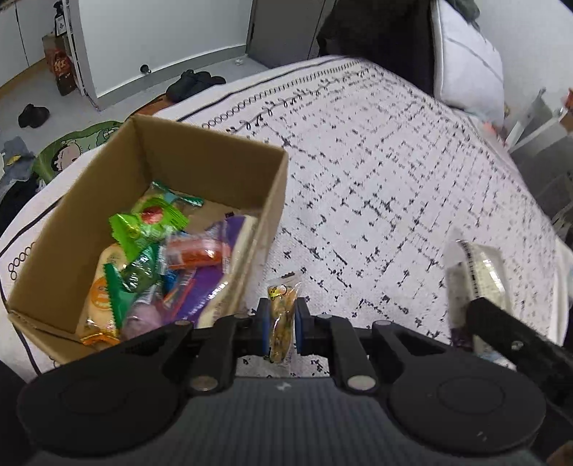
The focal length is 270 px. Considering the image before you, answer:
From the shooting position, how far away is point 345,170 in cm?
33.3

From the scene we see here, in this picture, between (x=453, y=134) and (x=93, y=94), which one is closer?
(x=453, y=134)

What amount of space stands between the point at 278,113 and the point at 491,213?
0.38m

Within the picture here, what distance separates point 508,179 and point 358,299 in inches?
18.47

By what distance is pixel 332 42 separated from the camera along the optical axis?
1.685 feet

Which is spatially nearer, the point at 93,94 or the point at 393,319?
the point at 393,319

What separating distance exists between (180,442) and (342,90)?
1.674 ft

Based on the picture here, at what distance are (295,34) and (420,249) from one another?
1303mm

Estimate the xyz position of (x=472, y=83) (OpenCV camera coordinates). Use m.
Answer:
(0.447, -0.361, 0.458)

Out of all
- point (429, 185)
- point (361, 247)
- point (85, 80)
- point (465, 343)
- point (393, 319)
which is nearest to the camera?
point (465, 343)

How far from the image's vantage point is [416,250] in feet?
0.95

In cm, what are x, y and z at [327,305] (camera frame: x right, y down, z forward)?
(3.8, 6.7, 24.1)

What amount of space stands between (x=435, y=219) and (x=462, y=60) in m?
0.45

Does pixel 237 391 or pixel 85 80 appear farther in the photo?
pixel 85 80

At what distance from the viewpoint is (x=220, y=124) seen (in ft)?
1.11

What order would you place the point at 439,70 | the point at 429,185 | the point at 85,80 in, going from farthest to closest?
1. the point at 85,80
2. the point at 439,70
3. the point at 429,185

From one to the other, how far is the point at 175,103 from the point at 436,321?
1205 millimetres

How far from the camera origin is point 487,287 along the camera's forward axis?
11.5 centimetres

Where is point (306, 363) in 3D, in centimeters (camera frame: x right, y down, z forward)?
(1.8, 11.1, 21.0)

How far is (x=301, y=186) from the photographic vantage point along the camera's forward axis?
30.9cm

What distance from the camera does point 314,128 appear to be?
363mm

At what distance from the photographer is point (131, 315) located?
0.16 metres

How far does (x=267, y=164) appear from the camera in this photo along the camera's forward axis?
0.724ft
